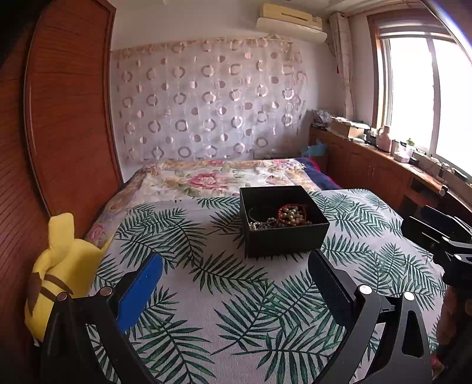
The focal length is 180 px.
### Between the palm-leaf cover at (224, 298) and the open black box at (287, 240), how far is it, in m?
0.12

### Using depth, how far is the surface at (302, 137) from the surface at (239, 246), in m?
2.23

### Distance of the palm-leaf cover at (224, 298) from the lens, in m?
0.21

